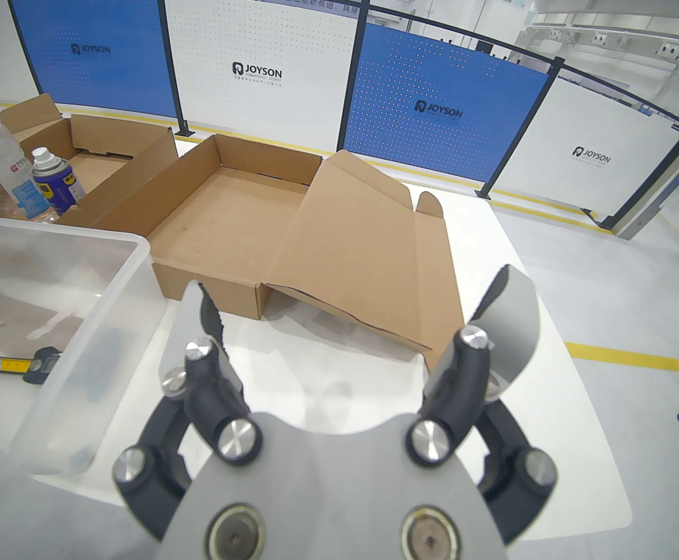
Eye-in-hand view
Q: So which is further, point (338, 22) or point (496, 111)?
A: Point (496, 111)
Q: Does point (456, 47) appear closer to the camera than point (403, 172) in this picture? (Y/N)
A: Y
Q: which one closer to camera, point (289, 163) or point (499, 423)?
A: Point (499, 423)
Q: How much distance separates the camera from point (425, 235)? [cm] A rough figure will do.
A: Roughly 47 cm
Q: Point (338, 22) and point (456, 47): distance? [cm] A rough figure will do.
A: Roughly 87 cm
